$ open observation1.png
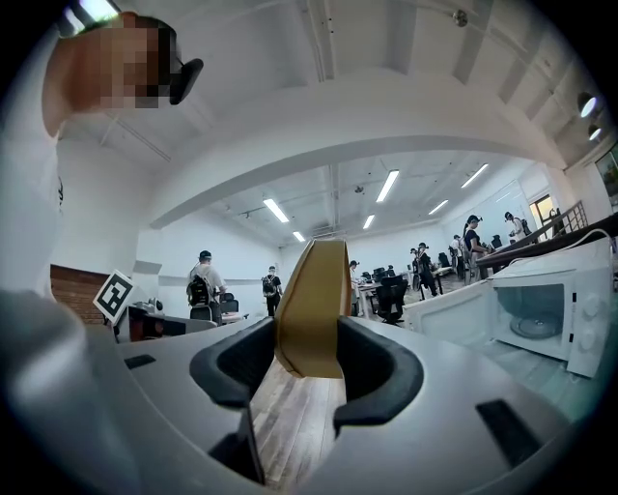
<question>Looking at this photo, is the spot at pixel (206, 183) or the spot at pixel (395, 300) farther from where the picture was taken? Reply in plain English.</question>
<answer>The farther one is the spot at pixel (395, 300).</answer>
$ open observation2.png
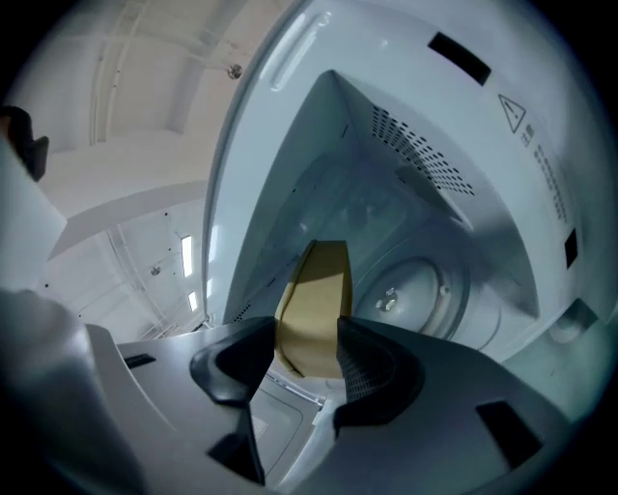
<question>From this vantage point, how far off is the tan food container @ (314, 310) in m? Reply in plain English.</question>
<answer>Around 0.10 m.</answer>
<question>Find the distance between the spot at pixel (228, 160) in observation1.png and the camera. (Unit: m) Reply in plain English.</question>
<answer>Close to 1.26 m.</answer>
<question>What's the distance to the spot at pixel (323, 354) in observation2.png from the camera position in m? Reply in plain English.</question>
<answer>About 0.09 m.</answer>
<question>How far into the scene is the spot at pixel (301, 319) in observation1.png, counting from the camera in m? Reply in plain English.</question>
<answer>Roughly 0.09 m from the viewpoint.</answer>
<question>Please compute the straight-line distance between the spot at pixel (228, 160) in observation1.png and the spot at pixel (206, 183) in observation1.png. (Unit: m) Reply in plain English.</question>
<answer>Straight line: 0.32 m.</answer>
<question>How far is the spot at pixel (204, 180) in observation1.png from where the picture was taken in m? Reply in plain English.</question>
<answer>1.28 m.</answer>
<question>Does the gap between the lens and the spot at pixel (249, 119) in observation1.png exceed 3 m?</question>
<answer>no</answer>
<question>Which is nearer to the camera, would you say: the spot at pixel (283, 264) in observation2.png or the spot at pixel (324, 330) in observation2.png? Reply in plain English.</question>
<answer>The spot at pixel (324, 330) in observation2.png.</answer>
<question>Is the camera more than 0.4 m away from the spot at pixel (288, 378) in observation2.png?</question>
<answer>no</answer>
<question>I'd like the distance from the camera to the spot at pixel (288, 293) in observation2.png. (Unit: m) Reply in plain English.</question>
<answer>I'd estimate 0.11 m.</answer>
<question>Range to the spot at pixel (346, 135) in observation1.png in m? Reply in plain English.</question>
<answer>Roughly 1.06 m.</answer>
